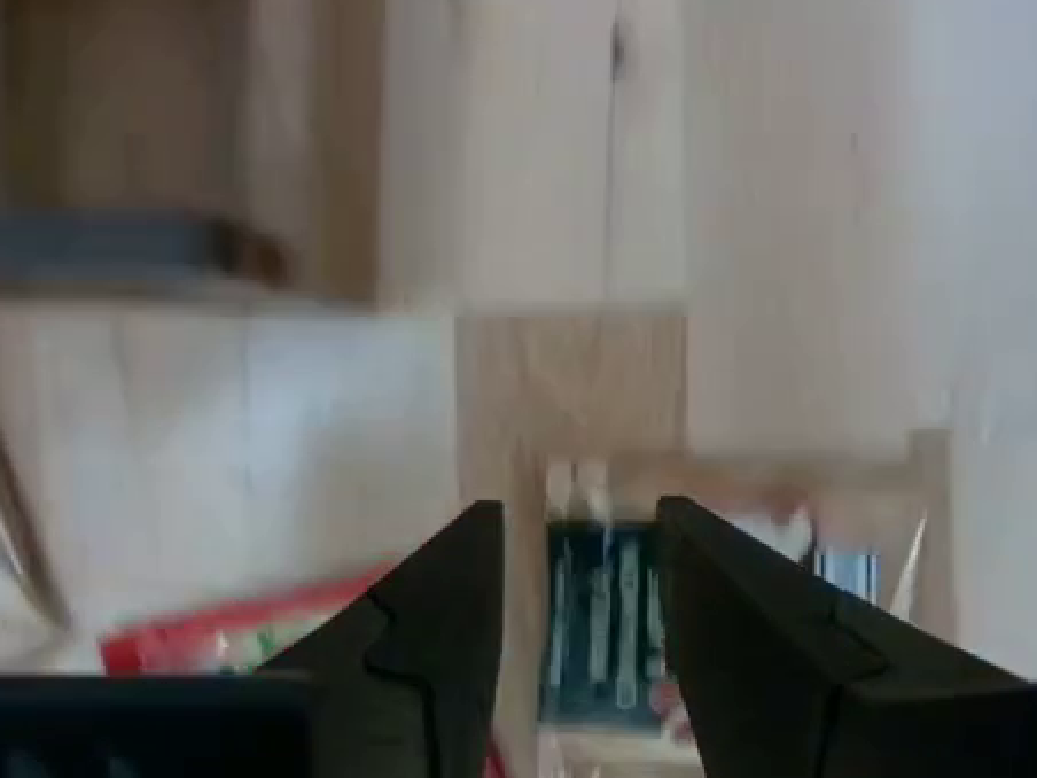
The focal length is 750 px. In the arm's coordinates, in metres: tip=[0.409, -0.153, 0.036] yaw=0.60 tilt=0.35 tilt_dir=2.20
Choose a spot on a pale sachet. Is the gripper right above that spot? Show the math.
Pale sachet: at (604, 634)
Where the gripper would land: (573, 503)
Error right in the image ≈ 0.006 m
Error up in the image ≈ -0.026 m
Image right, in the arm's axes = (cos(yaw), sin(yaw)) = (cos(0.60), sin(0.60)) = (0.825, 0.565)
Image up, in the arm's axes = (-sin(yaw), cos(yaw)) = (-0.565, 0.825)
Move = error right × image right + error up × image up = 0.006 × (0.825, 0.565) + (-0.026) × (-0.565, 0.825) = (0.020, -0.018) m
Goal = tip + move = (0.409, -0.153) + (0.020, -0.018) = (0.429, -0.171) m
Distance to move = √(0.020² + (-0.018)²) = 0.027 m
Lined up (within 0.02 m)? 0.027 ≥ 0.02, so no
